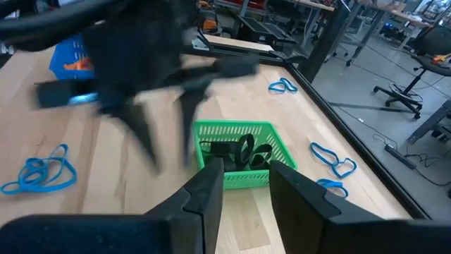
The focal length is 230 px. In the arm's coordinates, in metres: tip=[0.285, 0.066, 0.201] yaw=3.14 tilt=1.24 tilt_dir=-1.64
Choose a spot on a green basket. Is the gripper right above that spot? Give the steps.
Green basket: pixel (236, 152)
Where the gripper would land: below the image
Offset right in the image ≈ 0.040 m
Offset up in the image ≈ 0.197 m
Image right, in the arm's axes = (cos(yaw), sin(yaw)) = (cos(3.14), sin(3.14)) = (-1.000, 0.002)
Image up, in the arm's axes = (-sin(yaw), cos(yaw)) = (-0.002, -1.000)
Move = offset right * image right + offset up * image up = 0.040 * (-1.000, 0.002) + 0.197 * (-0.002, -1.000) = (-0.040, -0.197) m
New position = tip + move = (0.285, 0.066) + (-0.040, -0.197) = (0.245, -0.131) m
Length of the move = sqrt((-0.040)^2 + (-0.197)^2) = 0.201 m
Lined up (within 0.02 m)? 0.201 >= 0.02, so no
